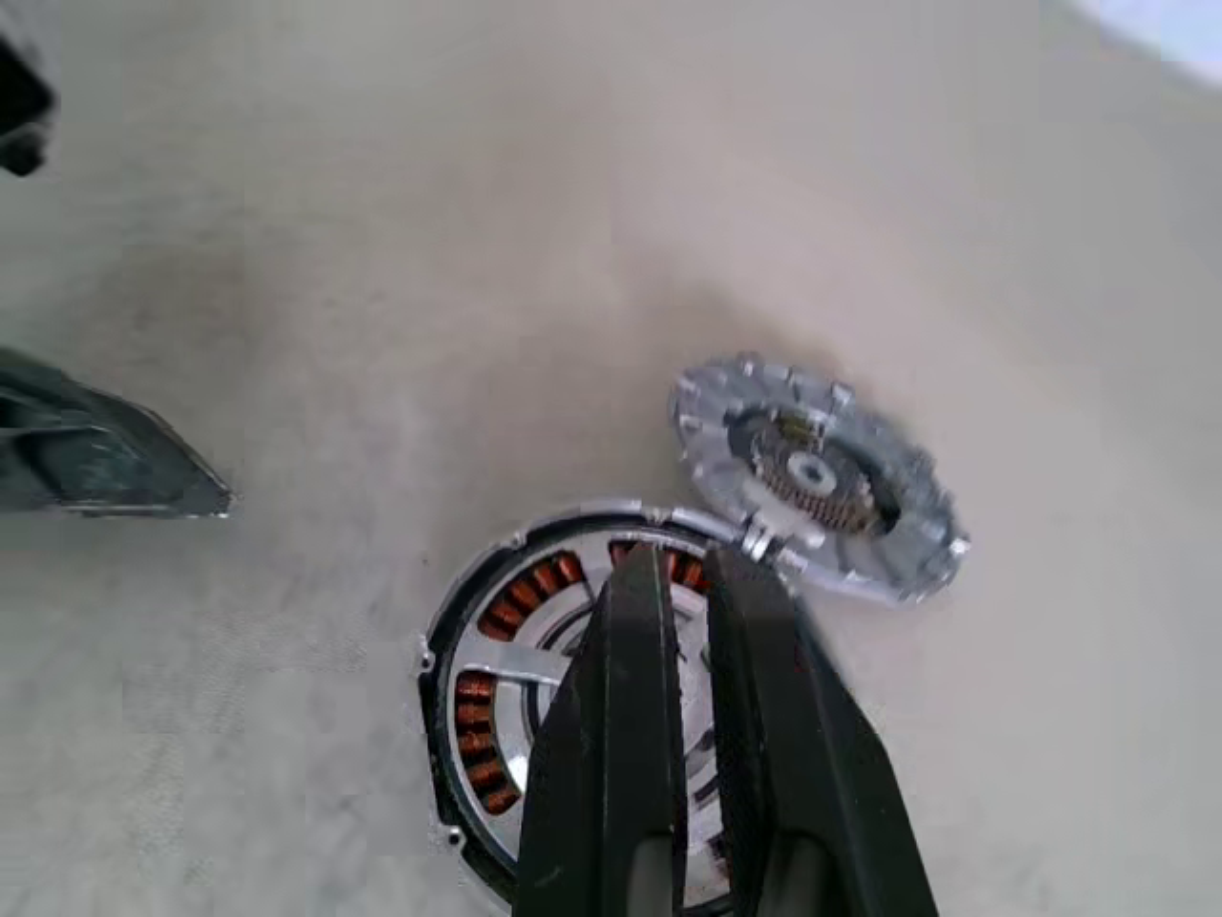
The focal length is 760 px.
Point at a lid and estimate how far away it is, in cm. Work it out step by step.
Pixel: (833, 501)
Edges: (681, 373), (940, 588)
Size in the image = √((940 − 681)² + (588 − 373)²) = 337 px
Actual size ≈ 8.9 cm
Distance = focal length × actual size ÷ size in the image = 760 × 8.9 ÷ 337 = 20.1 cm
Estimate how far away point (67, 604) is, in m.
0.169
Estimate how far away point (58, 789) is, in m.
0.146
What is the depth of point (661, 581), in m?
0.090
